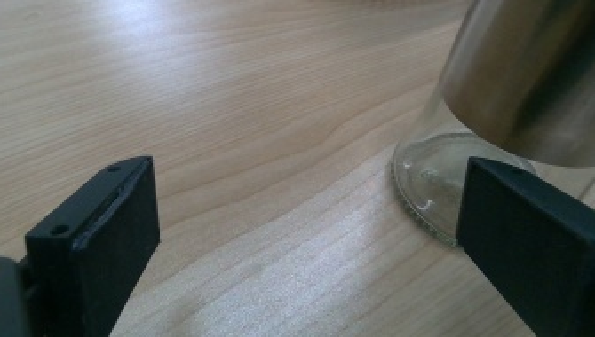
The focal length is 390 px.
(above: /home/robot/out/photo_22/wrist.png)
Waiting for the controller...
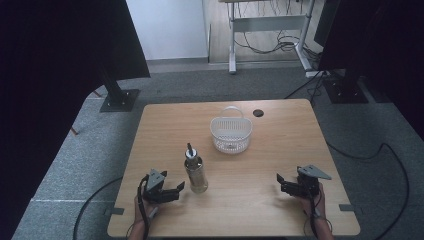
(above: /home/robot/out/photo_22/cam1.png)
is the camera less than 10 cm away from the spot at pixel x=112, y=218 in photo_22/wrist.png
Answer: Yes.
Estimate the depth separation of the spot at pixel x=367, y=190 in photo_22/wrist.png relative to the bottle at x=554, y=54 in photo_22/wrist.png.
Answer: 6.9 cm.
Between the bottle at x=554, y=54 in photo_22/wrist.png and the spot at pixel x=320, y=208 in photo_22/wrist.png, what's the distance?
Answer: 8.9 cm.
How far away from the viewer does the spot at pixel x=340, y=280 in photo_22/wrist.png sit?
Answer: 13.3 cm.
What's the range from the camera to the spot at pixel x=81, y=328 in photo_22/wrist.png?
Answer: 6.6 cm.
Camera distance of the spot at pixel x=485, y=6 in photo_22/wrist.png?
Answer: 10.0 cm.
